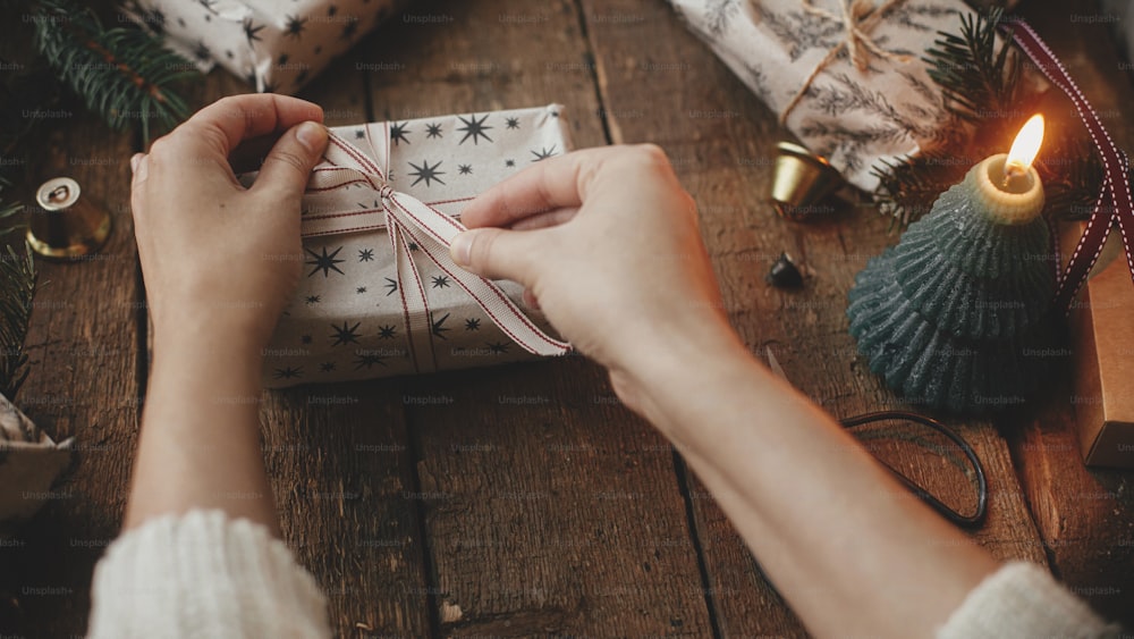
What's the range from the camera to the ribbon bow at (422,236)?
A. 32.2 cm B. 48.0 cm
B
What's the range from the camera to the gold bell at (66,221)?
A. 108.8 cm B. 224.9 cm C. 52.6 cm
C
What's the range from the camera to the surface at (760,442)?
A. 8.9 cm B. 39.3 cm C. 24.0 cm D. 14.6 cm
B
